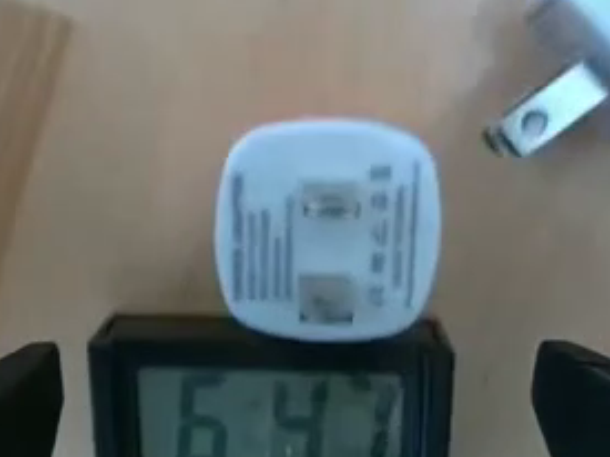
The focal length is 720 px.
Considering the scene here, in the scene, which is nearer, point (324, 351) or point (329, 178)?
point (329, 178)

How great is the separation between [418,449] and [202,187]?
59mm

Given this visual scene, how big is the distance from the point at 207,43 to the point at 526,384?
0.277ft

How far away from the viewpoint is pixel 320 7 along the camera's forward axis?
122 millimetres

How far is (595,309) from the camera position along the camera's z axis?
0.435 feet

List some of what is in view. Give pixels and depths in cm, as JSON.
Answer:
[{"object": "small black clock", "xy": [273, 420], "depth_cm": 12.2}]

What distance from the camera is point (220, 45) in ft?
0.404

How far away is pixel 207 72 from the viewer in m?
0.124

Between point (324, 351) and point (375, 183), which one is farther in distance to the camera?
point (324, 351)

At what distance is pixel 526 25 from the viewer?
0.122m

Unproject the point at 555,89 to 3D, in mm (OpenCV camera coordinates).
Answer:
(36, -20, 108)

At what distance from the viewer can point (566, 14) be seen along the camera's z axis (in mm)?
104

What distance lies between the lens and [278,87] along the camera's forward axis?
0.125 m

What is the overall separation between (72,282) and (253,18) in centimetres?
5.9

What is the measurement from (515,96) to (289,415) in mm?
66

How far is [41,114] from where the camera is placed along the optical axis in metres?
0.126

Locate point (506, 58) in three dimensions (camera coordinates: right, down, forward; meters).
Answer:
(0.033, -0.028, 0.124)
